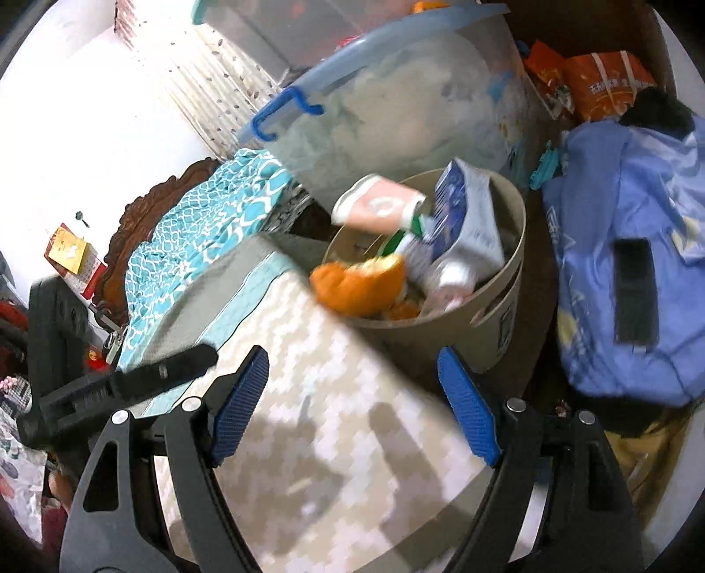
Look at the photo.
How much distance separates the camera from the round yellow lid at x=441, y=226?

I don't see a round yellow lid.

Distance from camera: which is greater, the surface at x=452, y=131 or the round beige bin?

the surface at x=452, y=131

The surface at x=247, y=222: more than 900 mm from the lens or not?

no

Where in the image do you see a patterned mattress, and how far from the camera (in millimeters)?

x=335, y=441, 138 mm

